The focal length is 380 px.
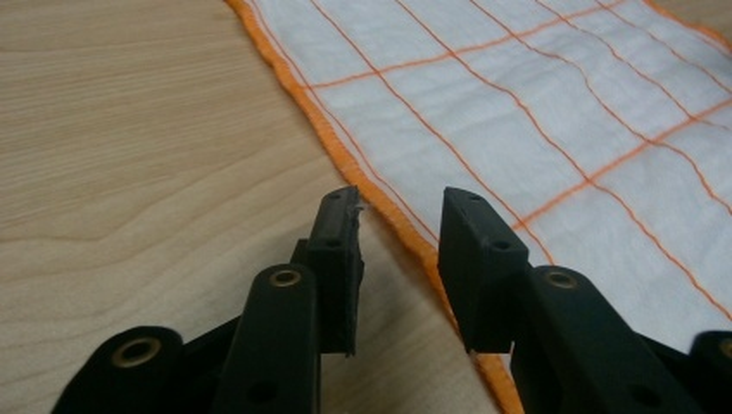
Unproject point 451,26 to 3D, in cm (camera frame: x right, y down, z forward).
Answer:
(4.9, -10.3, 21.3)

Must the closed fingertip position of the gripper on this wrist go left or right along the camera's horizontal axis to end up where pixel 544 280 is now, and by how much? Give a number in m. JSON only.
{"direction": "right", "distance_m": 0.023}

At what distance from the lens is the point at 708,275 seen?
0.140 metres

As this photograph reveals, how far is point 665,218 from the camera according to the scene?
6.03 inches

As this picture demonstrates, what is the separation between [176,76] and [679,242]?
219 mm

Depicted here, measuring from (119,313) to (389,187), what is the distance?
9.5 centimetres

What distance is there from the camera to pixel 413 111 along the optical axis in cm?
16.9

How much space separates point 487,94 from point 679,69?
5.28 inches

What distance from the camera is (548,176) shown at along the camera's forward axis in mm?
158

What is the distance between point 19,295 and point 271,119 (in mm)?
99

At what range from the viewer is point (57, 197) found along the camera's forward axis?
124 mm

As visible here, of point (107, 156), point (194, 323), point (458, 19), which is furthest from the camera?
point (458, 19)

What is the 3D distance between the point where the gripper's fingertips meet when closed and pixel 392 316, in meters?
0.027

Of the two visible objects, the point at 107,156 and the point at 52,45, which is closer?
the point at 107,156

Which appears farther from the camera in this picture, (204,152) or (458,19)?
(458,19)

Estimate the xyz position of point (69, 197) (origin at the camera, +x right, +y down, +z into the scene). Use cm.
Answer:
(-9.9, -0.3, 12.4)

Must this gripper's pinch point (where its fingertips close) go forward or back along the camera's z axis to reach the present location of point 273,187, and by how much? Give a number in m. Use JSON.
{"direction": "forward", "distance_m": 0.023}

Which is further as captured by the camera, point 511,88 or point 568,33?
point 568,33

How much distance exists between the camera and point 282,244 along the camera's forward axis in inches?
4.92

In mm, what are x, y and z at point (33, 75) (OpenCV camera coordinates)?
(-136, -54, 152)

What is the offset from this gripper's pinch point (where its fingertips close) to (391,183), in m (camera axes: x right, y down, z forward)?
(0.000, -0.017, 0.031)

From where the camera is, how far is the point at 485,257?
7.2cm

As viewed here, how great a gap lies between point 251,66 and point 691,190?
205mm

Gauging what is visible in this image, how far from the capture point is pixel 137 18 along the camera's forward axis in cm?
18.2

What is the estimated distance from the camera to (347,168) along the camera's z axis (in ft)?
0.477

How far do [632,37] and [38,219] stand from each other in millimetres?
318

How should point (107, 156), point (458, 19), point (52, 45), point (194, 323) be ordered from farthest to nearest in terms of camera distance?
point (458, 19) → point (52, 45) → point (107, 156) → point (194, 323)
